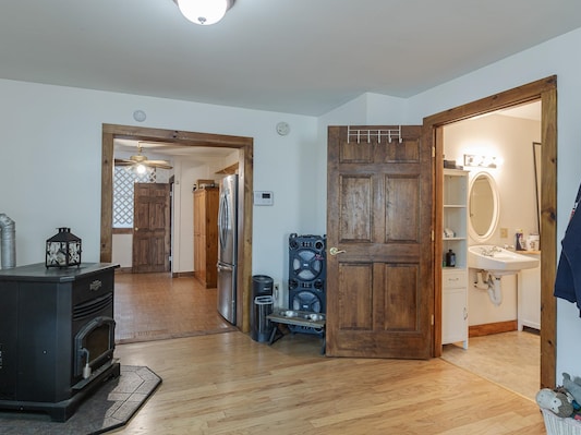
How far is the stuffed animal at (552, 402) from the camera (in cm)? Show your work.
Opposite edges: (536, 393), (574, 409)
Real size ≈ 21.7 cm
Size in pixels = √((574 − 536)² + (409 − 393)²) = 41 px
Focal length ≈ 350 px
Distance = focal length × real size / size in pixels = 350 × 21.7 / 41 = 185.2 cm
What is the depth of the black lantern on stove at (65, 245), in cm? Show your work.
Opposite edges: (63, 227), (63, 267)
Real size ≈ 27.5 cm
Size in pixels = 267 − 227 = 40 px
Distance = focal length × real size / size in pixels = 350 × 27.5 / 40 = 240.6 cm
